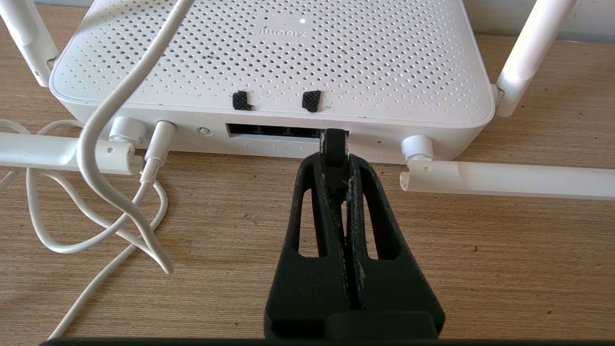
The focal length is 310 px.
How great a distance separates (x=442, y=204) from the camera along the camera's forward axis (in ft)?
0.547

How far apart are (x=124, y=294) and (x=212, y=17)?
0.156m

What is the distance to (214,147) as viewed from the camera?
174mm

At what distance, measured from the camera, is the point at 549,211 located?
0.165 m

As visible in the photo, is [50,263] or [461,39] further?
[461,39]

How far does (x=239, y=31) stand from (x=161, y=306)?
14.9 cm

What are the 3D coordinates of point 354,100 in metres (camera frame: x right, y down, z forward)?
(0.023, -0.038, 0.154)

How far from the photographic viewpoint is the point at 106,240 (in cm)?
13.8

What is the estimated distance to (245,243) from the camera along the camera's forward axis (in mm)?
154

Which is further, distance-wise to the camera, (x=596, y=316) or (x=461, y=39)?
(x=461, y=39)

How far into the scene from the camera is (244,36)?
0.171 metres

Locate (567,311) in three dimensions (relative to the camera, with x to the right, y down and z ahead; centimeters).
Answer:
(11.8, 6.2, 13.7)

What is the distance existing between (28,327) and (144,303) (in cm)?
4.9

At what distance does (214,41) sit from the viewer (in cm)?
16.8

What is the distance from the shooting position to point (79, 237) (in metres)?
0.151

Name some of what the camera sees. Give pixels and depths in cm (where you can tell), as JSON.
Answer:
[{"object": "ethernet cable", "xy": [335, 143]}, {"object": "router", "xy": [268, 62], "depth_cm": 16.2}]

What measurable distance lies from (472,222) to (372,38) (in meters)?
0.114
